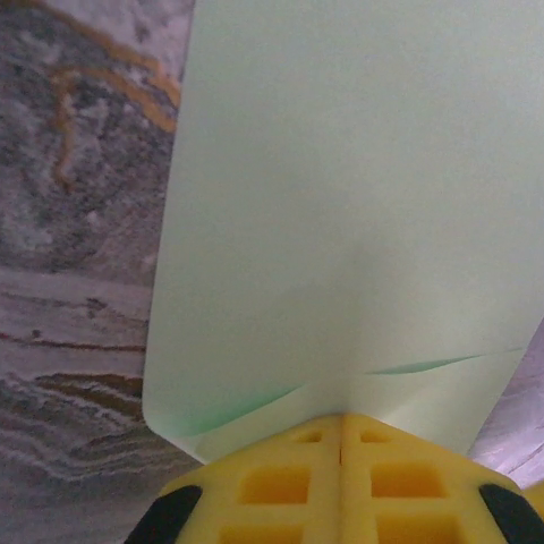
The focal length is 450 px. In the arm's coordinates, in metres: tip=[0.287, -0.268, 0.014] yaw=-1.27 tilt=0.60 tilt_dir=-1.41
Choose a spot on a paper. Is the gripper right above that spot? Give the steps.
Paper: at (393, 193)
Where the gripper would land: (334, 436)
Gap right in the picture ≈ 0.011 m
Gap up in the picture ≈ 0.051 m
Picture right, in the arm's axes = (cos(yaw), sin(yaw)) = (cos(-1.27), sin(-1.27)) = (0.296, -0.955)
Picture up, in the arm's axes = (-sin(yaw), cos(yaw)) = (0.955, 0.296)
Move = gap right * picture right + gap up * picture up = 0.011 * (0.296, -0.955) + 0.051 * (0.955, 0.296) = (0.052, 0.005) m
New position = tip + move = (0.287, -0.268) + (0.052, 0.005) = (0.339, -0.263) m
Length of the move = sqrt(0.052^2 + 0.005^2) = 0.052 m
Lined up (within 0.02 m)? 0.052 >= 0.02, so no
